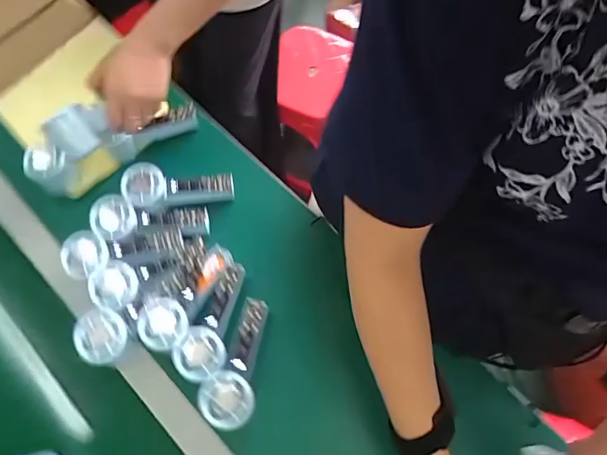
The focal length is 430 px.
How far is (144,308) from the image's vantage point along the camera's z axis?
21.05 inches

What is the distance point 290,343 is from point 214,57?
636mm

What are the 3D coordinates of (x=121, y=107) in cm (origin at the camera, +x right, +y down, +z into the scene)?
(-22.0, -14.5, 52.0)

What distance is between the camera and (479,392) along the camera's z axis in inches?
19.85

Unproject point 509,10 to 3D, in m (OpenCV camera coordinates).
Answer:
(0.119, -0.125, 0.248)

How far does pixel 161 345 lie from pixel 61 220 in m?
0.249

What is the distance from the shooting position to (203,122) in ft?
2.244

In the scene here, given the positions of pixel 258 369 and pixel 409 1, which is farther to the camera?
pixel 258 369

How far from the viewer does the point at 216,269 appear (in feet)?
1.888

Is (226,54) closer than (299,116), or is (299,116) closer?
(226,54)

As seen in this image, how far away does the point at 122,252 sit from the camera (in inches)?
22.48

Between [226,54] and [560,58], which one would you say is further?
[226,54]

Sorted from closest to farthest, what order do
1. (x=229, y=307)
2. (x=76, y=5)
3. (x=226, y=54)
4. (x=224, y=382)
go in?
1. (x=224, y=382)
2. (x=229, y=307)
3. (x=76, y=5)
4. (x=226, y=54)

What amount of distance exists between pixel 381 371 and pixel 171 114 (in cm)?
50.1

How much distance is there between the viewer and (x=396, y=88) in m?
0.282

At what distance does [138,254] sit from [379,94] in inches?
16.38

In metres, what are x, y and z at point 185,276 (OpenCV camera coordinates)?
(-0.157, 0.065, 0.568)

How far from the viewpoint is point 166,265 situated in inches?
22.59

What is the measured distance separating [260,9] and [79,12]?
1.079 ft

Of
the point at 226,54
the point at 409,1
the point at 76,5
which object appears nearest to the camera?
the point at 409,1

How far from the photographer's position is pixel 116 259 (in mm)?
557

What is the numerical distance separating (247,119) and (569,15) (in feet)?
3.062

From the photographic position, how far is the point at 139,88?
52.0cm
